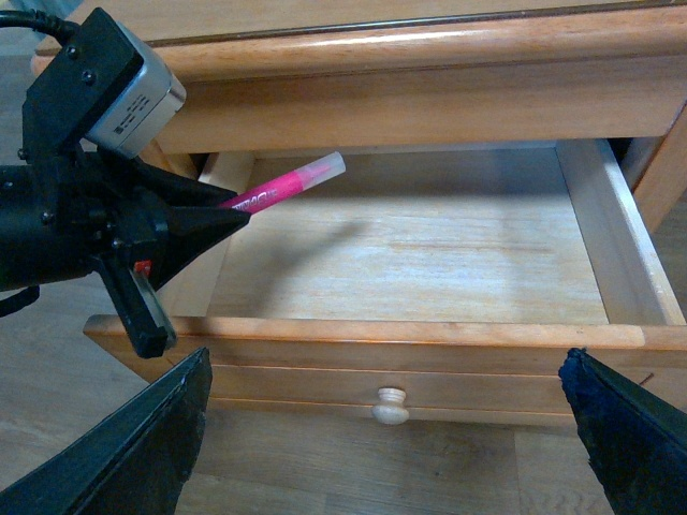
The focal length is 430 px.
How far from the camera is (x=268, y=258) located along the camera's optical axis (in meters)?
0.41

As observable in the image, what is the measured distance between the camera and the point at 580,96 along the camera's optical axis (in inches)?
10.69

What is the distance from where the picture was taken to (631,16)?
0.23m

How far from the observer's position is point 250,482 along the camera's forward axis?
570mm

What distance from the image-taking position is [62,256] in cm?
20.0

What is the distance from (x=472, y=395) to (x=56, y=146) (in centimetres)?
26.9

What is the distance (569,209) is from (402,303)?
0.612ft

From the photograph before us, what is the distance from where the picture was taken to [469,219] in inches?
16.10

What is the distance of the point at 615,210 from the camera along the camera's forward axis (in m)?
0.32

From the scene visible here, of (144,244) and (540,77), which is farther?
(540,77)

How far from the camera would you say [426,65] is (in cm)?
26.0

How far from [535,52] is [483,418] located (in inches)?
9.73

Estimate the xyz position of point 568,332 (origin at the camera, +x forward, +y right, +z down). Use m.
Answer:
(0.220, 0.116, 0.036)

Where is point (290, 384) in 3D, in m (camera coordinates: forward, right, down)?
(0.293, -0.037, 0.084)

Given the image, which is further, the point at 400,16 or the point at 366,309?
the point at 366,309

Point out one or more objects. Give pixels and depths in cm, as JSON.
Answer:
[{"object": "marker", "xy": [284, 185], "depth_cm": 29.5}, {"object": "knob", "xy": [391, 406], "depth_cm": 27.1}, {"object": "drawer", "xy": [429, 263], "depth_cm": 38.5}]

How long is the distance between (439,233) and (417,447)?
0.32m

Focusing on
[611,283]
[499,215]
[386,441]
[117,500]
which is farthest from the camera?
[386,441]
